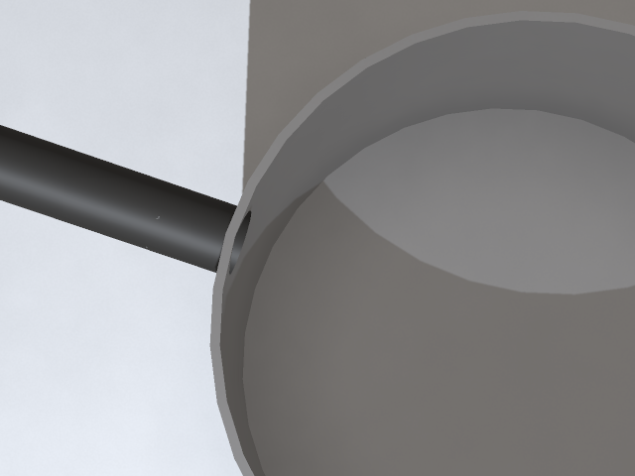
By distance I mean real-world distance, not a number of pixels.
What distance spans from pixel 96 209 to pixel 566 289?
0.19 meters

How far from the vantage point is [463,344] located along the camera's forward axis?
0.75 m

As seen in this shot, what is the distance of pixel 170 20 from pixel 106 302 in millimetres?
107

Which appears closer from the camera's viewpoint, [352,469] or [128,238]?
[128,238]

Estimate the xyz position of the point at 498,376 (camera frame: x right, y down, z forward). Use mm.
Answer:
(64, 49, 744)

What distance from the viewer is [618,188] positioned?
0.76 metres

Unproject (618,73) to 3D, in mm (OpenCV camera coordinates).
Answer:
(99, -54, 692)

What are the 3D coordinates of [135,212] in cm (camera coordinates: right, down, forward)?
(-5.5, -0.8, 63.6)

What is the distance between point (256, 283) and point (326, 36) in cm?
9.6

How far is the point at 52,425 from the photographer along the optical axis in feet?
2.45

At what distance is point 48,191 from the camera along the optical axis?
0.63 meters

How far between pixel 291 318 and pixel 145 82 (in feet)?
0.34

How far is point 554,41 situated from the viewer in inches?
26.44

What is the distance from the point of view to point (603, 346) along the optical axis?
2.448 ft

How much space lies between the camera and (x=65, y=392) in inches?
29.43

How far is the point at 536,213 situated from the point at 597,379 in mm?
63

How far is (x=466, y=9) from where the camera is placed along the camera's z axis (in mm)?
770

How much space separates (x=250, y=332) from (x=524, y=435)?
0.10 meters

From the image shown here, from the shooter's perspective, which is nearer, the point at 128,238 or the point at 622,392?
the point at 128,238

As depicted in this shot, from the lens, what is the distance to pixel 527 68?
2.315 ft
